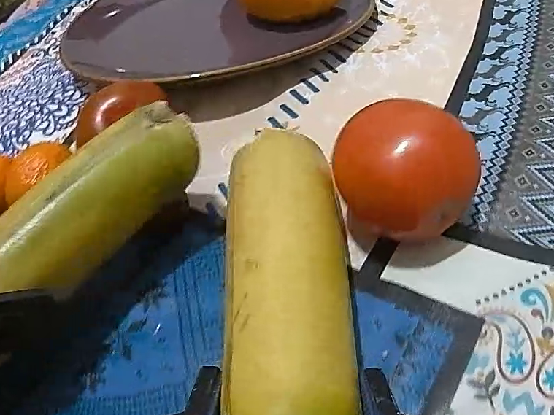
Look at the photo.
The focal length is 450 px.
Operator: How far is the brighter tomato near (407, 166) from where the picture was taken? No need to be exact.
Robot: 12 cm.
Operator: Estimate the true distance between the dark round plate near (176, 25) and the brighter tomato near (407, 166). No need to be exact.
Robot: 22 cm.
Operator: Is the breadth of the brighter tomato near (407, 166) smaller than 3 cm?
Robot: No.
